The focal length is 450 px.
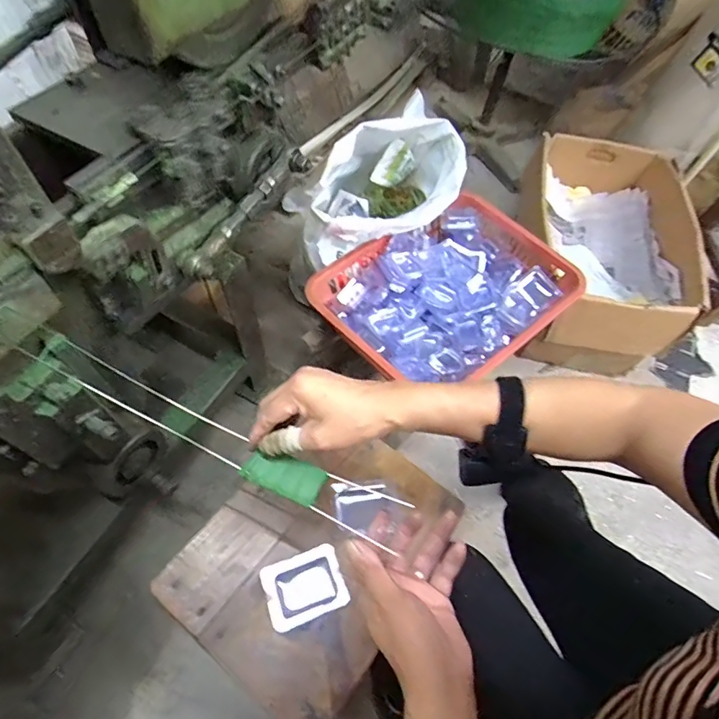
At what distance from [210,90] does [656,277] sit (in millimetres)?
1257

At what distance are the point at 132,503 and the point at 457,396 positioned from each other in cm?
85.4

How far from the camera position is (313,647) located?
0.501 m

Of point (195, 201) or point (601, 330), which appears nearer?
point (195, 201)

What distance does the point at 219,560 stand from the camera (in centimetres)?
54.1

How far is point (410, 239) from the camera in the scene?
1.017 m

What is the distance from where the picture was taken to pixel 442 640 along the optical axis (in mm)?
319

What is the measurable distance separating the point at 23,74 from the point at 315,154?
0.865 metres

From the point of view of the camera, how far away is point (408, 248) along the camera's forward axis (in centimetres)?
103.8

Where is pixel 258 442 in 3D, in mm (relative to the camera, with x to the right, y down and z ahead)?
(-86, 71, 384)

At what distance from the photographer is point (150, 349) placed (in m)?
1.165

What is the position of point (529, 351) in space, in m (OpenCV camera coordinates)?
(0.476, -0.023, 1.255)

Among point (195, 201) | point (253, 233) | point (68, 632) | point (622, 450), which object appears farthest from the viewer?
point (253, 233)

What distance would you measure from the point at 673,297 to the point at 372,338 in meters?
0.864

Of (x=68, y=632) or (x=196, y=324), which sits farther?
(x=196, y=324)

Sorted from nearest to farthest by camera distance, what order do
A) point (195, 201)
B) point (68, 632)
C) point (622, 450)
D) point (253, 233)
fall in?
point (622, 450) < point (195, 201) < point (68, 632) < point (253, 233)

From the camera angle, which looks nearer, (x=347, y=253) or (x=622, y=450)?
(x=622, y=450)

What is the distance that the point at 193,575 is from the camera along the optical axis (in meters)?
0.527

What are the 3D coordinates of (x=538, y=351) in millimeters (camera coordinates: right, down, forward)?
(497, -21, 1247)

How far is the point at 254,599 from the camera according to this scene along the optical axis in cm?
52.3

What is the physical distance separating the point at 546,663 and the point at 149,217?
0.760m

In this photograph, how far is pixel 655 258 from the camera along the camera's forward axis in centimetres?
134.1

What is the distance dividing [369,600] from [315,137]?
5.532 feet
